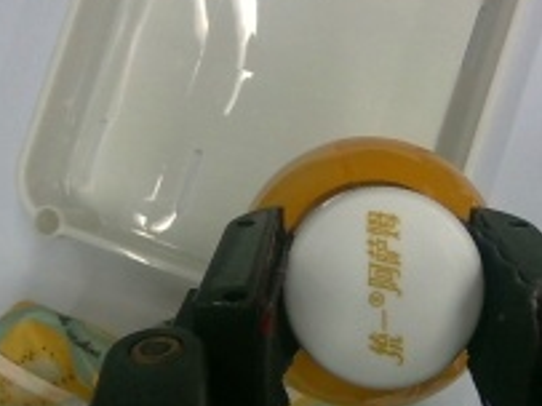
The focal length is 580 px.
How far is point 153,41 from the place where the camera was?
1.056 ft

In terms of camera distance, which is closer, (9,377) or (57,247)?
(9,377)

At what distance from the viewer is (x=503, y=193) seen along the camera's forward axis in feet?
0.951

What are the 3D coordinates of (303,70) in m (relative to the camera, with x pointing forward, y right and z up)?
(0.309, 0.017, 0.069)

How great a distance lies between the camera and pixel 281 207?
0.116 metres

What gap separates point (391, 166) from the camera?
4.33 inches

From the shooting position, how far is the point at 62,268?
1.064ft

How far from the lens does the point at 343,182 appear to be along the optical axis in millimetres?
112

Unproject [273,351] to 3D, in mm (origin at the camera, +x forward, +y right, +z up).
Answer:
(84, 0, -22)

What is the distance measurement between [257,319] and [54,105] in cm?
25.0

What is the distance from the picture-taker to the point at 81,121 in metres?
0.318

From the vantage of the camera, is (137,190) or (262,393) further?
(137,190)

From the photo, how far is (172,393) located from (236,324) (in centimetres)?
1.4

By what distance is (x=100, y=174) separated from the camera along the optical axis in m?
0.323

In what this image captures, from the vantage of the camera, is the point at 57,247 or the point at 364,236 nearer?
the point at 364,236

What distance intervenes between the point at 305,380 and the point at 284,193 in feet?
0.121

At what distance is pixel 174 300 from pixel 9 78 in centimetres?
15.3

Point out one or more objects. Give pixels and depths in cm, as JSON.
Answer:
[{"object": "white cap", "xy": [380, 287], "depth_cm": 9.1}]
